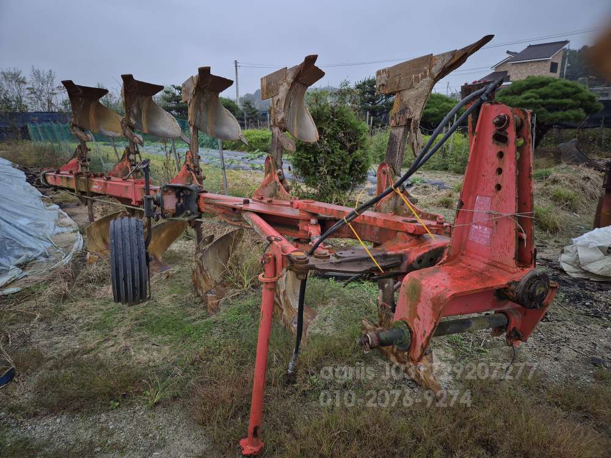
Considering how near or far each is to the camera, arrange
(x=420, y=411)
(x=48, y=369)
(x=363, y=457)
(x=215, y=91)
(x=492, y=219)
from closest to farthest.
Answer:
(x=492, y=219) < (x=363, y=457) < (x=420, y=411) < (x=48, y=369) < (x=215, y=91)

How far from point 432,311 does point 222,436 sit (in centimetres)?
166

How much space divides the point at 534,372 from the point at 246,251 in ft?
11.4

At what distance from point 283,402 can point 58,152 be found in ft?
49.7

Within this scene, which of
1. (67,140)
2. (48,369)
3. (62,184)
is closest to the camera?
(48,369)

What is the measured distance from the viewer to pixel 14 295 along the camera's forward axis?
13.8 feet

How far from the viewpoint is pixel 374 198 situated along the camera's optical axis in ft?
6.18

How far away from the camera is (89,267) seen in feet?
16.4

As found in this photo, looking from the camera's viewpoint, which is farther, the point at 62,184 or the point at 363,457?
the point at 62,184

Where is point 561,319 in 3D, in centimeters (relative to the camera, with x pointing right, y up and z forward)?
(269, -95, 374)

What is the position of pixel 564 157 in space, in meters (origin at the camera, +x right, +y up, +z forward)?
(9.71, 2.67, 13.35)

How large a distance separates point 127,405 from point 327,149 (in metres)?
5.37

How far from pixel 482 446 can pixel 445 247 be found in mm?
1317

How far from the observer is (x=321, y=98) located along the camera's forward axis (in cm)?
694

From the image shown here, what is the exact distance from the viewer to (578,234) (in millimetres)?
6488

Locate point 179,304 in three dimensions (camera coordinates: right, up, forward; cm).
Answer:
(-146, -88, 414)

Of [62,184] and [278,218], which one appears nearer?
[278,218]

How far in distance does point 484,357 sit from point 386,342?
200cm

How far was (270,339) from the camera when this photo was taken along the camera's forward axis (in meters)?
3.26

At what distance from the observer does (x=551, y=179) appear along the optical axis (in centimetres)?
973

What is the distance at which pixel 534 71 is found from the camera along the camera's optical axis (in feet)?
102

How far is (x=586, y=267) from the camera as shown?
4.61 meters

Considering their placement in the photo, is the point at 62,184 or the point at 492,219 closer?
the point at 492,219
